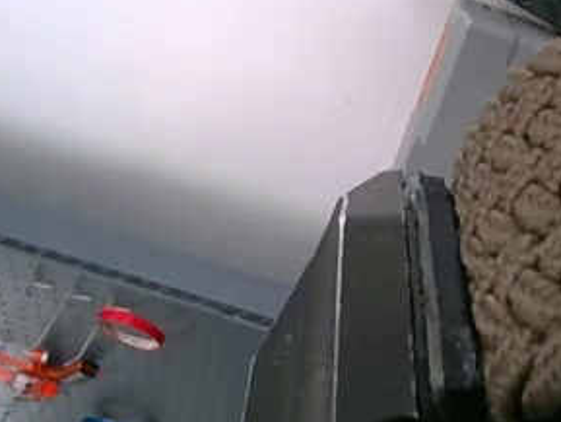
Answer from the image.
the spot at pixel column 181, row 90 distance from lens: 906 millimeters
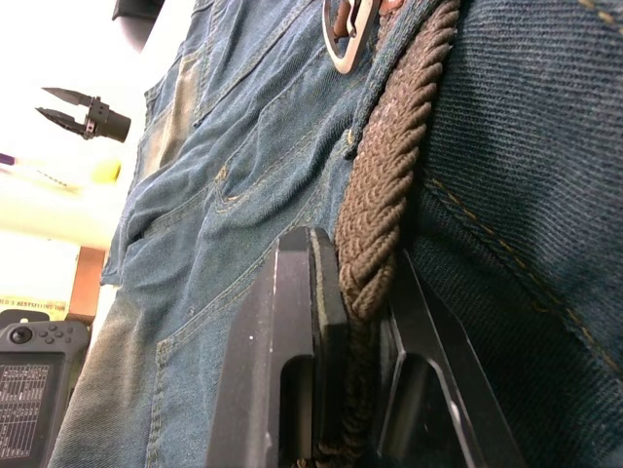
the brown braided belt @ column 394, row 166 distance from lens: 79 millimeters
